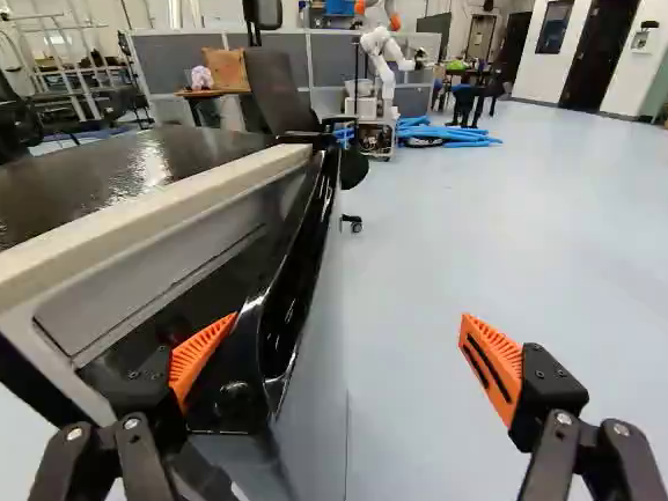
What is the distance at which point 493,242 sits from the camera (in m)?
1.64

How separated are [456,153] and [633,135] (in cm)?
337.2

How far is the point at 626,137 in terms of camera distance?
393.9 cm

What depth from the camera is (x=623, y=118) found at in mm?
4827

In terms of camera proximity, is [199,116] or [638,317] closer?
[638,317]

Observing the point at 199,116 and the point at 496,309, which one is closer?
the point at 496,309

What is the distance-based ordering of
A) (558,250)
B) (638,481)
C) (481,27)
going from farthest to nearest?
1. (481,27)
2. (558,250)
3. (638,481)

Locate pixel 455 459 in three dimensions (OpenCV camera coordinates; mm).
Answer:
(332, 574, 707)

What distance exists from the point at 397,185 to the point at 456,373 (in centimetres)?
183.5

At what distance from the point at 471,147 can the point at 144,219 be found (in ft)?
13.11

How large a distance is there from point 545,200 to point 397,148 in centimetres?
188.9

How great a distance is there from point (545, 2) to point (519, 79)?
1485mm

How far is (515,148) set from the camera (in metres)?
3.40

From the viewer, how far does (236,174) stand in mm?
342

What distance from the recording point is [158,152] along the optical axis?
45.2cm

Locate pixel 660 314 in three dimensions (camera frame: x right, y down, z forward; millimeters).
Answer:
(1498, 291, 1124)

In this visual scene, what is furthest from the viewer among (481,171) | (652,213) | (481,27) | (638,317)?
(481,27)

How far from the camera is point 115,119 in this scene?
4.74 m

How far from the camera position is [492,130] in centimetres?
435.0

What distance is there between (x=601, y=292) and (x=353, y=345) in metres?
1.26

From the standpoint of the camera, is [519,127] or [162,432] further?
[519,127]

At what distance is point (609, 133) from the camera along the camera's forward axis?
160.82 inches

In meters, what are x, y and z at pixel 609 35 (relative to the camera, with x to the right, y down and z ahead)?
(5.180, -4.070, 4.806)
